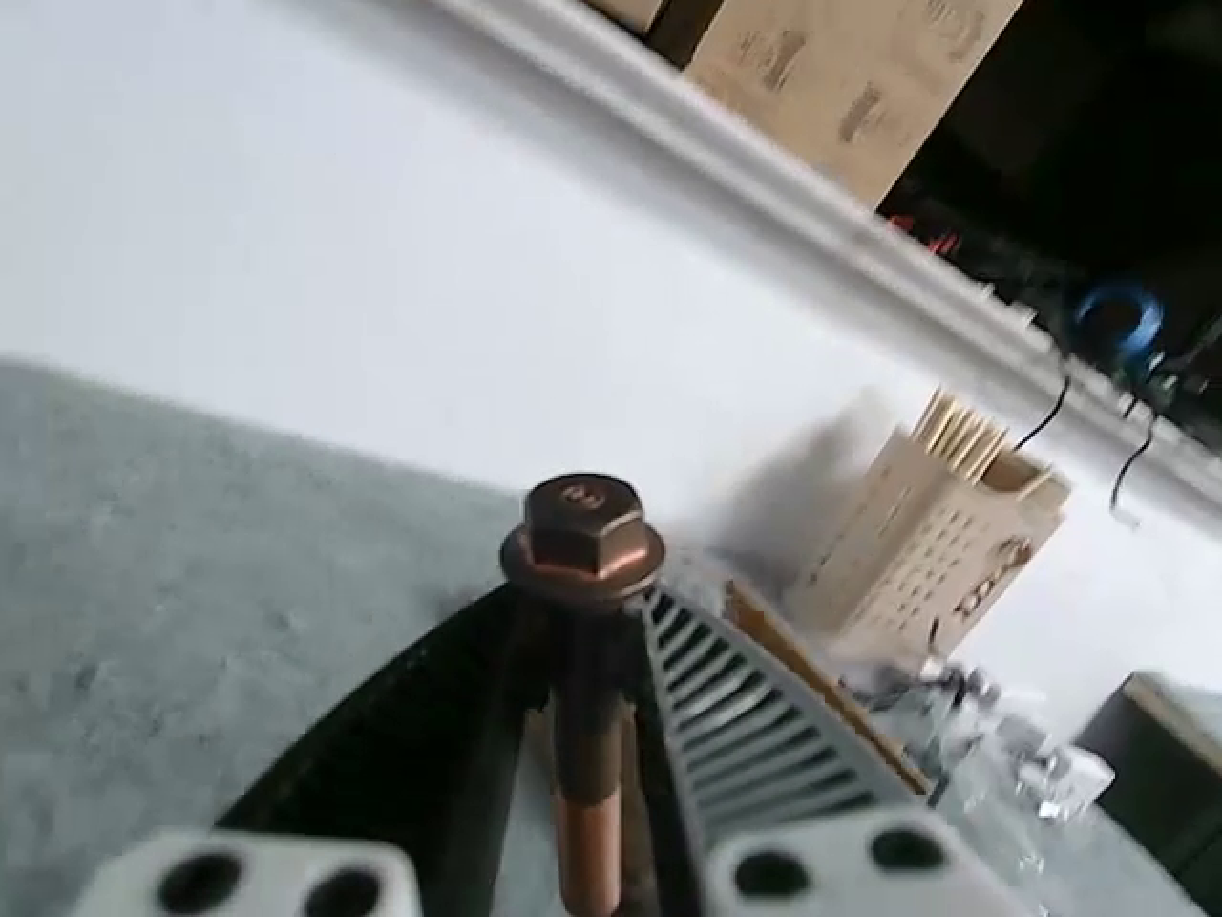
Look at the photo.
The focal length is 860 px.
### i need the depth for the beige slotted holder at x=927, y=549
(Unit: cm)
62.1 centimeters

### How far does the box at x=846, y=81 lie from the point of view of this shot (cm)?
55.4 centimeters

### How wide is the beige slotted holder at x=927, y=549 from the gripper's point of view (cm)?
14.2 centimeters

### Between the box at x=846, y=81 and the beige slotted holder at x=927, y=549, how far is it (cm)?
32.4 centimeters

